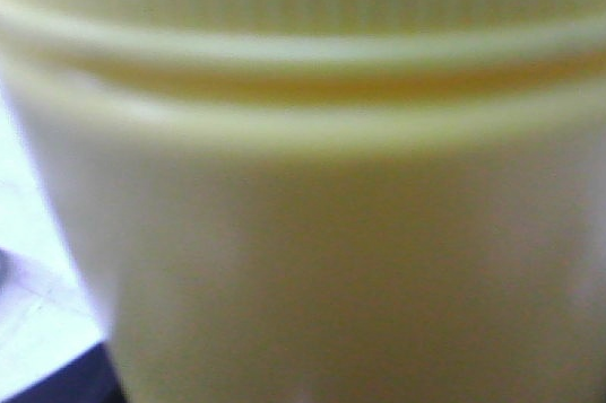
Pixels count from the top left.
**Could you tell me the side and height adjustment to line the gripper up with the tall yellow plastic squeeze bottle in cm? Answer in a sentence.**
I'd say 0.2 cm left and 3.3 cm up.

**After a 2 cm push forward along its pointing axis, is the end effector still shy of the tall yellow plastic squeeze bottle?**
No.

